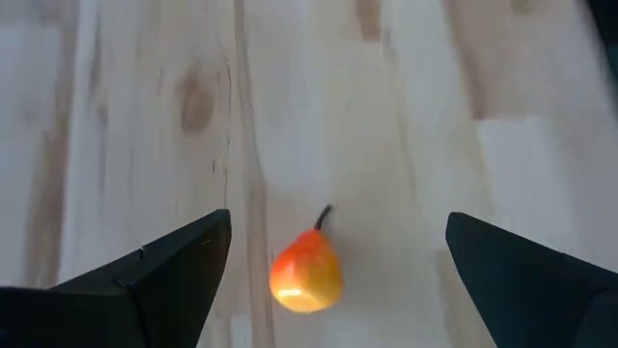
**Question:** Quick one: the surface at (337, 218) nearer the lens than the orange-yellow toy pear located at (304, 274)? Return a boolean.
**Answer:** false

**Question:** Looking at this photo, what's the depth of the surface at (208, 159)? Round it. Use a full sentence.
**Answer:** The distance from the camera to the surface at (208, 159) is 16 cm.

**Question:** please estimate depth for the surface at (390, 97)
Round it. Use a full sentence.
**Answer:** The surface at (390, 97) sits 18 cm from the camera.

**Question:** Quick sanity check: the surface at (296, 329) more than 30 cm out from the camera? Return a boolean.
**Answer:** false

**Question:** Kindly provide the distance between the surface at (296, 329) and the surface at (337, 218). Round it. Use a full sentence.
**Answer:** Measured in 3D, the distance from the surface at (296, 329) to the surface at (337, 218) is 6 cm.

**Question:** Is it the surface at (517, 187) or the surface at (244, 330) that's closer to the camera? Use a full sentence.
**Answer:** In this photo, of the surface at (517, 187) and the surface at (244, 330), the one closer to the camera is the surface at (244, 330).

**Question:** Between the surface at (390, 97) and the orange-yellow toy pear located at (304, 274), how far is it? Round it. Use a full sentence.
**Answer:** The estimated distance from the surface at (390, 97) to the orange-yellow toy pear located at (304, 274) is 11 cm.

